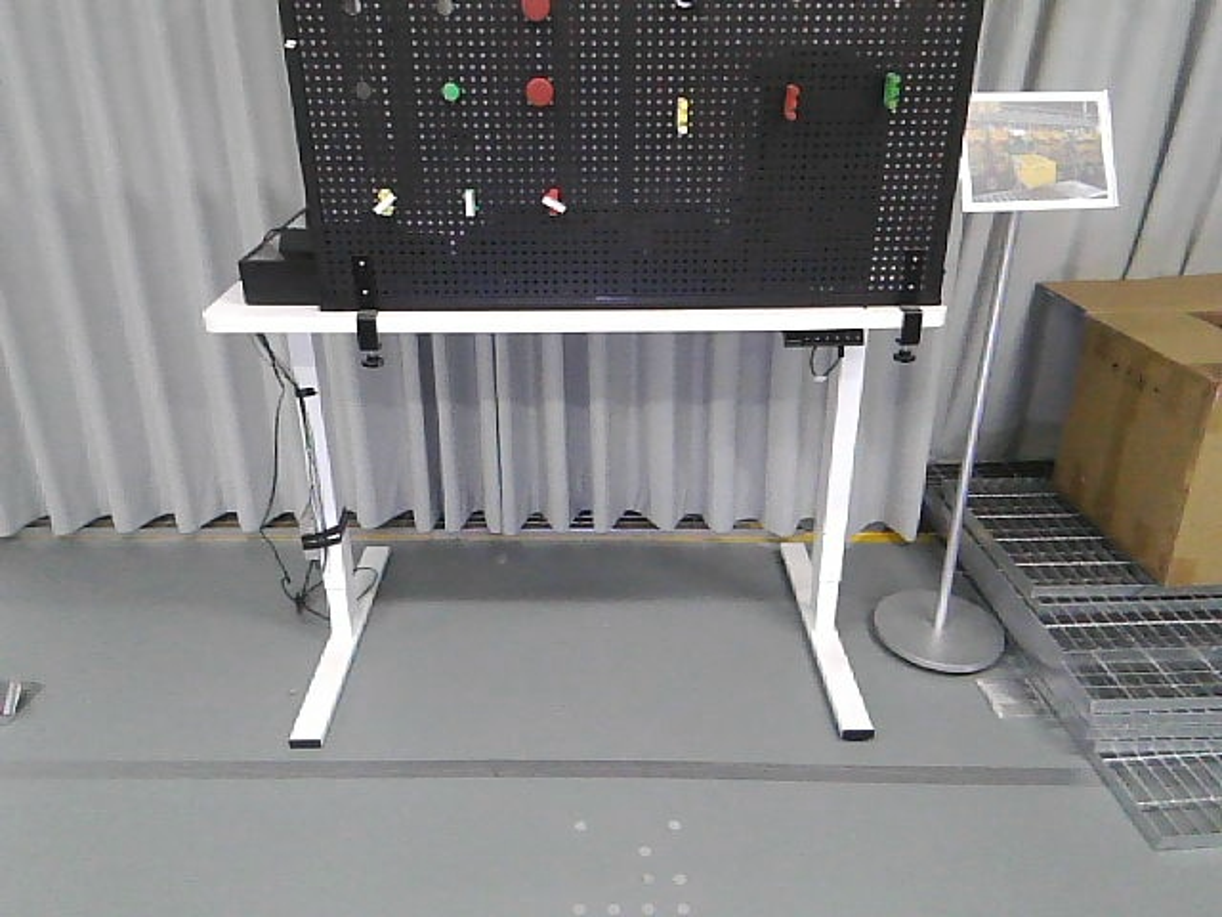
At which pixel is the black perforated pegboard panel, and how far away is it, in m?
(489, 155), 1.412 m
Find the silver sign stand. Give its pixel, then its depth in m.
(1022, 149), 1.637 m
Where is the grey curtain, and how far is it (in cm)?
(142, 142), 212.0 cm
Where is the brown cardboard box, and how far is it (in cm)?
(1129, 367), 194.7 cm
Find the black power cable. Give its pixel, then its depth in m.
(329, 528), 1.954 m
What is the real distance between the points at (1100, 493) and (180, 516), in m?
2.283
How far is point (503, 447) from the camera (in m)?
2.322
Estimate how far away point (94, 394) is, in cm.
233.1
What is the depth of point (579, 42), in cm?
135.1
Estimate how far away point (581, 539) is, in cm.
246.2
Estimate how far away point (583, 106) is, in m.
1.373
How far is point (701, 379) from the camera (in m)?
2.311
